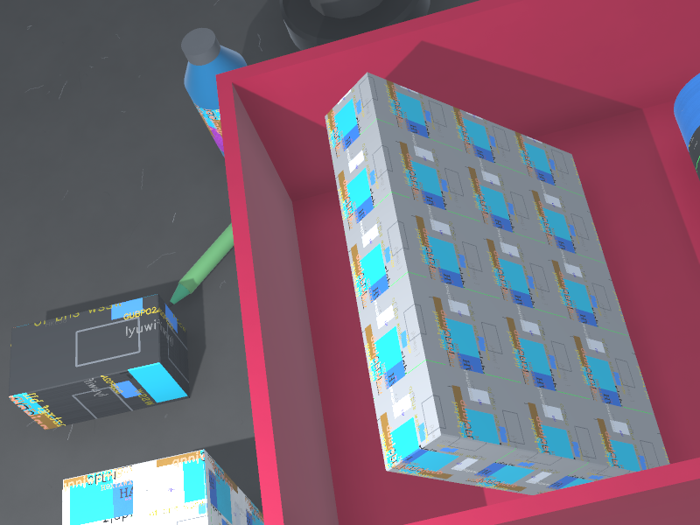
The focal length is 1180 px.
> Judging from the image, how far is the box seen at [483, 300] from the spot at pixel [125, 246]?
a) 756 millimetres
b) 412 millimetres
c) 224 millimetres
d) 1389 millimetres
b) 412 millimetres
> Judging from the image, how far is the spot at pixel [398, 137] from the spot at pixel [388, 284]?
a) 64 millimetres
b) 118 millimetres
b) 118 millimetres
> Judging from the image, how far is the spot at pixel [261, 474] from the spot at pixel [487, 368]?
a) 96 millimetres
b) 36 millimetres
c) 59 millimetres
d) 156 millimetres
d) 156 millimetres
> Judging from the image, how far is the spot at pixel [661, 500] from the spot at pixel [218, 204]?
a) 4714 millimetres
b) 2263 millimetres
c) 522 millimetres
d) 1086 millimetres
c) 522 millimetres
> Is the spot at pixel [218, 204] or is the box seen at [483, 300] the farther one from the camera?
a) the spot at pixel [218, 204]
b) the box seen at [483, 300]
a) the spot at pixel [218, 204]
> At what distance from the camera does the spot at pixel [661, 500] appear?
a) 685 millimetres
b) 487 millimetres
c) 247 millimetres
d) 347 millimetres
a) 685 millimetres
> Guess how far the spot at pixel [487, 368] is from the lens.
a) 1439 millimetres
b) 744 millimetres
b) 744 millimetres
